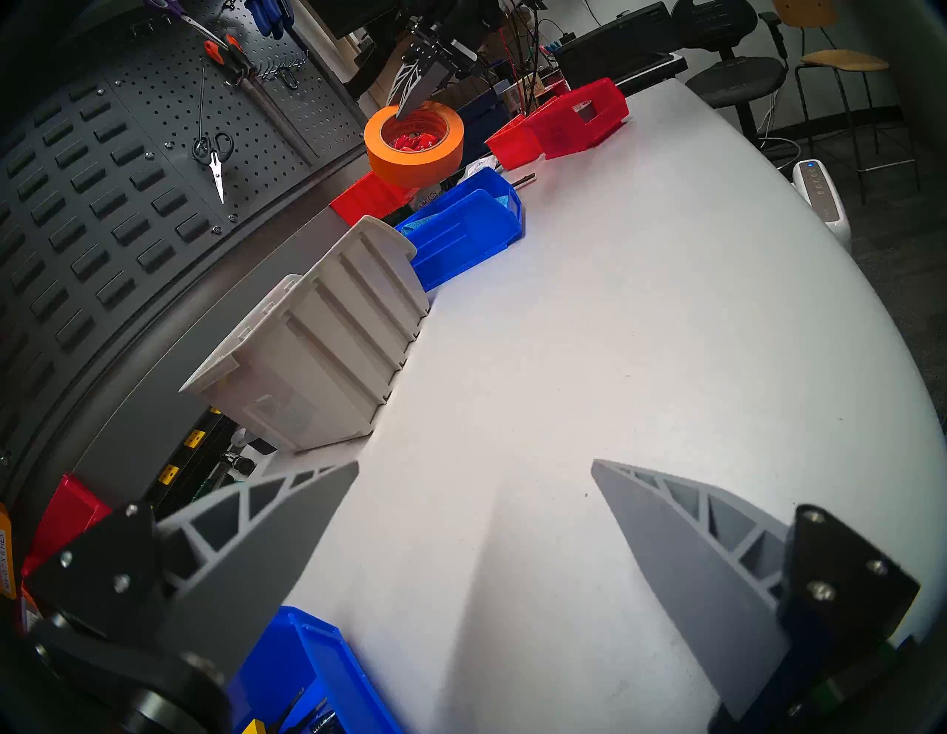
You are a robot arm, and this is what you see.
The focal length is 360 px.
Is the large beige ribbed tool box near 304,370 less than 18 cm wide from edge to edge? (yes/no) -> No.
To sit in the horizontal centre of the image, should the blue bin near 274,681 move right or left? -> Right.
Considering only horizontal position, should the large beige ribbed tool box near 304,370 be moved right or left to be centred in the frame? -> Right.
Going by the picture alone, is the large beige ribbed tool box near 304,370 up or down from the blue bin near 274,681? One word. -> Up.
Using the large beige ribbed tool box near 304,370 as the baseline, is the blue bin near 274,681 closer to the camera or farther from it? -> Closer.
